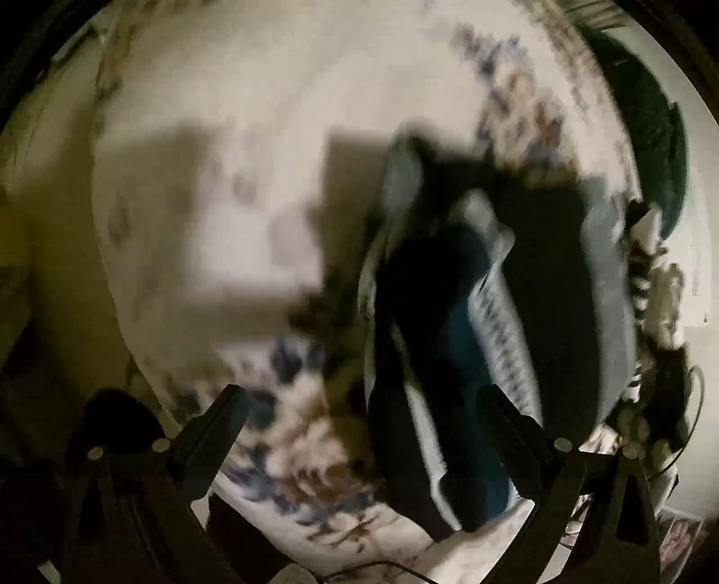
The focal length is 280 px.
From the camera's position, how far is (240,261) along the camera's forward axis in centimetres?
13.2

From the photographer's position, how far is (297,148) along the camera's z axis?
0.413 ft

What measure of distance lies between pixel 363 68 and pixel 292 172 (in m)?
0.086

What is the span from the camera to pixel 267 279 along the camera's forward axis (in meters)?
0.141

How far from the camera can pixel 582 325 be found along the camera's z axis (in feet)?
0.489

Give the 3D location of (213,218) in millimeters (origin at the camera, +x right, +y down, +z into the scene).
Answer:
(-73, -44, 120)

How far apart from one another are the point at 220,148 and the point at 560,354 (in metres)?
0.233

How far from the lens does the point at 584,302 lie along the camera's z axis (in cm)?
14.9

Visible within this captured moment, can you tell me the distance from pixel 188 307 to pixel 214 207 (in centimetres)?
5.3

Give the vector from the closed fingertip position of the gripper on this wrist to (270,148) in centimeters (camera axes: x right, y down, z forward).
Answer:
(-4.5, -11.6, -1.0)

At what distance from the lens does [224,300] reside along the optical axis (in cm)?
13.4

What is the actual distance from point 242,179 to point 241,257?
0.133 ft

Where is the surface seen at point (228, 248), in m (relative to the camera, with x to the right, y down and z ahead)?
(-0.066, -0.030, 0.127)

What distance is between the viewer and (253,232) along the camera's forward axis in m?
0.131

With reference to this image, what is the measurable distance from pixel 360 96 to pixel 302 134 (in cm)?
4.6

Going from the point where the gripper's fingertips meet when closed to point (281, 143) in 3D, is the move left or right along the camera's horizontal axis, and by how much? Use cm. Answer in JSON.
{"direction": "left", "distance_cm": 4.1}

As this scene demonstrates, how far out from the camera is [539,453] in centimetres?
6.3

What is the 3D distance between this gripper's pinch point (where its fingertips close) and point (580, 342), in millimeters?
156

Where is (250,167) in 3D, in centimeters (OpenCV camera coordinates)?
(-5.5, -7.0, 11.9)

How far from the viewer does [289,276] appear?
145 mm

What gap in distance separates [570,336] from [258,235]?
0.203 m
